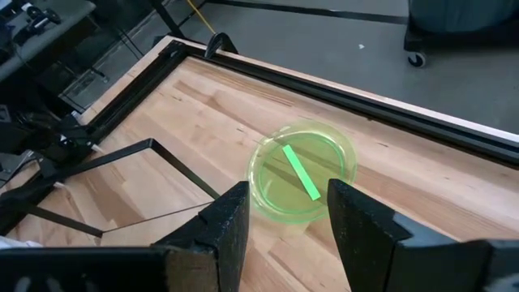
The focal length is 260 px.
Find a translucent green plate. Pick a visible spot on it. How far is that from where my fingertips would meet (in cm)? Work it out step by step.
Where the fingertips would meet: pixel (290, 191), depth: about 10.9 cm
Translucent green plate: pixel (321, 146), depth: about 38.2 cm
Forward = object depth - fingertip depth = 38.2 - 10.9 = 27.3 cm
Right of the fingertips: about 7.1 cm
Down from the fingertips: about -1.9 cm
Distance = sqrt(forward^2 + right^2 + down^2) = sqrt(27.3^2 + 7.1^2 + (-1.9)^2) = 28.3 cm
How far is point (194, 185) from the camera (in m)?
0.432
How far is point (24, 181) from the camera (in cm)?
63.2
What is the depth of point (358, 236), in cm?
7.7
